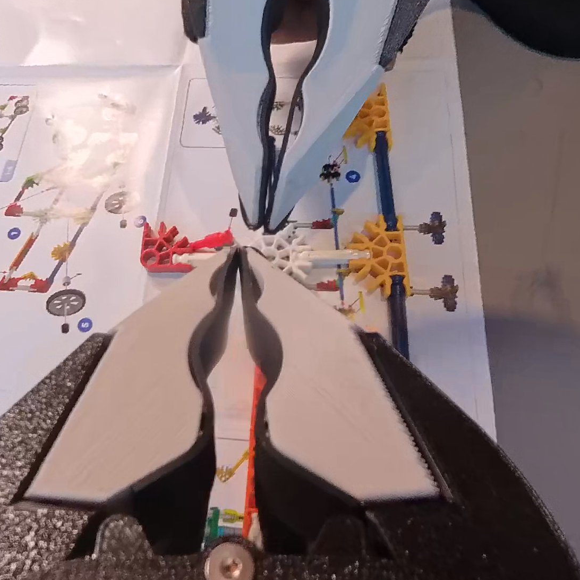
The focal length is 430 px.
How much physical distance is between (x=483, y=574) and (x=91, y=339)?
8.1 centimetres

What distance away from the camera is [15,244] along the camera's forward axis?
198 millimetres

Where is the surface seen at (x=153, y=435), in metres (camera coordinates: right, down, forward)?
(-0.024, 0.025, 0.070)

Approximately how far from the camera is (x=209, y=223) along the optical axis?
0.203 meters

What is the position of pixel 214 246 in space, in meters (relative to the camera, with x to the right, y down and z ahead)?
(-0.036, -0.020, 0.198)

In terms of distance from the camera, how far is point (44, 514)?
5.7 cm

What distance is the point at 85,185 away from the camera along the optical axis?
0.211m

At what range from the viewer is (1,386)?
0.173 m

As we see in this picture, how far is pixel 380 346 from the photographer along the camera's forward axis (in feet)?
0.315

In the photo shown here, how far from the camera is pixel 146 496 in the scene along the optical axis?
62mm

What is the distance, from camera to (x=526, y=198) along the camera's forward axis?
8.10 inches

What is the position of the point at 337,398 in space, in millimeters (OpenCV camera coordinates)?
(8, 21, 82)

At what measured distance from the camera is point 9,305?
187 mm
